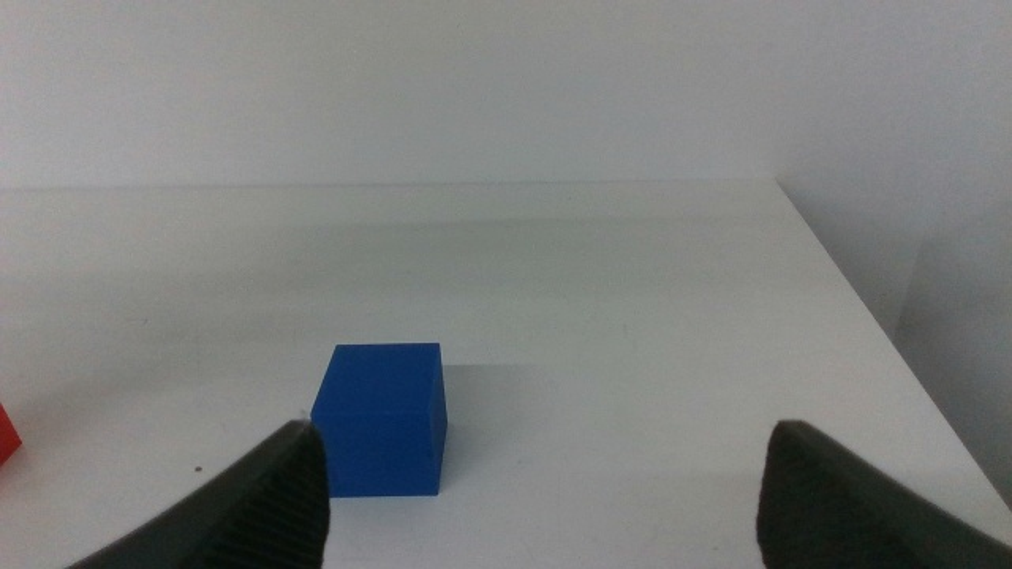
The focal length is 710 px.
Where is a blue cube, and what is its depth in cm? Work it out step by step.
Location: (381, 400)
Edges: (379, 345), (379, 495)
Apparent span = 495 - 345 = 150 px
True span ~ 6.6 cm
Depth = focal length * true span / apparent span = 710 * 6.6 / 150 = 31.2 cm
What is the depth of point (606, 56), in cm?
57.0
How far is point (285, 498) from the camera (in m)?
0.098
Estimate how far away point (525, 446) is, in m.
0.342
